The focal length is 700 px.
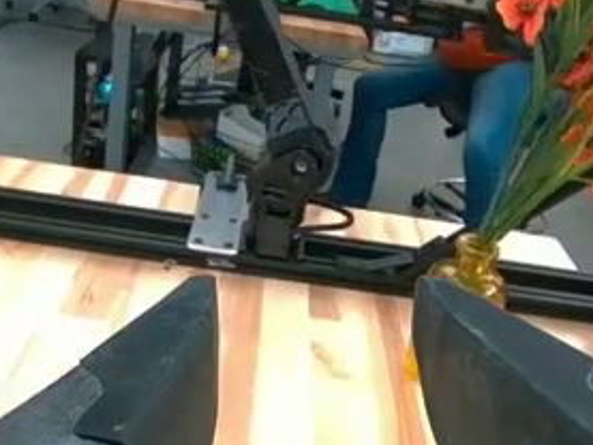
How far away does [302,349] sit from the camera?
1.977 ft

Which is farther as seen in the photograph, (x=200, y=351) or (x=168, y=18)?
(x=168, y=18)

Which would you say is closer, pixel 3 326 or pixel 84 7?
pixel 3 326

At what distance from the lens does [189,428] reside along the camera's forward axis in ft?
0.27

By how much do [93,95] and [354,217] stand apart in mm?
1944

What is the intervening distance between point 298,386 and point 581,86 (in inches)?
11.98

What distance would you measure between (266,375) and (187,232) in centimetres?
21.3

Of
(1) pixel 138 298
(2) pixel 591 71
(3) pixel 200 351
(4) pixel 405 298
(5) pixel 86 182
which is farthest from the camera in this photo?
(5) pixel 86 182

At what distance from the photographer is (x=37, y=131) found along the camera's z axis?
9.924 feet

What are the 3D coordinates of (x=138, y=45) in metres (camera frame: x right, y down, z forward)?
(-0.485, -0.539, 2.066)

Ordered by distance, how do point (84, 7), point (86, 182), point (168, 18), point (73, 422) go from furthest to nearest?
point (84, 7), point (168, 18), point (86, 182), point (73, 422)

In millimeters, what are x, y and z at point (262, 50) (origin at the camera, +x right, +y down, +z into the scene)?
(-32, -158, 627)

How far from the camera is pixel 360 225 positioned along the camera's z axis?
81.9 centimetres

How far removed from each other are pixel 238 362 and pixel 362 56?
137.2 centimetres

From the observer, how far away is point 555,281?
0.75 meters

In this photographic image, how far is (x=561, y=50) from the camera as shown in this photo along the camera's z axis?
415 mm

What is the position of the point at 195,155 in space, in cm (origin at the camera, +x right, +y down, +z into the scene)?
(-34.0, -22.7, 230.0)

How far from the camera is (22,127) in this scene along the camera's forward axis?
3.04 meters

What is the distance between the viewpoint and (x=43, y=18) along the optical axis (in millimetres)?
4604

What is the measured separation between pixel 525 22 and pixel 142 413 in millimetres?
433

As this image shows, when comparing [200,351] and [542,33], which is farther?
[542,33]

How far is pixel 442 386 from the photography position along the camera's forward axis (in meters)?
0.10

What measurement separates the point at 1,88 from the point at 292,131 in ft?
10.57
